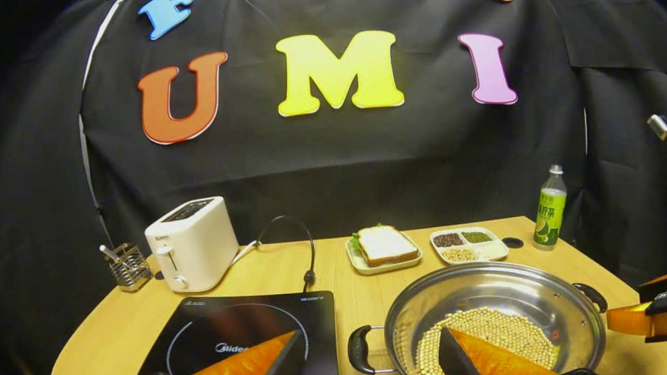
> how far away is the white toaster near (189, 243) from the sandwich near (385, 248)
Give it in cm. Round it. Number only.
37
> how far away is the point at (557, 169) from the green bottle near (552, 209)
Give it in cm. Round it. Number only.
9
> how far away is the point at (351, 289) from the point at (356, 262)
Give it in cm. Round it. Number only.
9
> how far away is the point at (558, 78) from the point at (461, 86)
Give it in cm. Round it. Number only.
40
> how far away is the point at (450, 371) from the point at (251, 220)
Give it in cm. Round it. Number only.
68
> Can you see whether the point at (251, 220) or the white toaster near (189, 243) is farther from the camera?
point at (251, 220)
